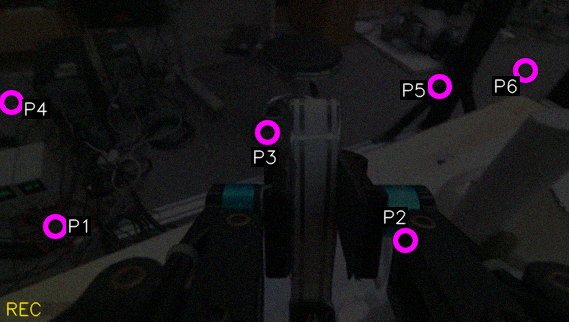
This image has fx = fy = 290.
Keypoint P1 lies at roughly one hundred three centimetres from the camera.
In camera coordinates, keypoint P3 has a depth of one hundred forty-six centimetres.
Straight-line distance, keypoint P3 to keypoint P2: one hundred forty-one centimetres.
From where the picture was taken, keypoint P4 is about one hundred fifty-three centimetres away.
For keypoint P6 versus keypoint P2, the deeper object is keypoint P6.
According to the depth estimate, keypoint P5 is one hundred thirty-three centimetres from the camera.
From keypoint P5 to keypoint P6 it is one hundred thirty-seven centimetres.
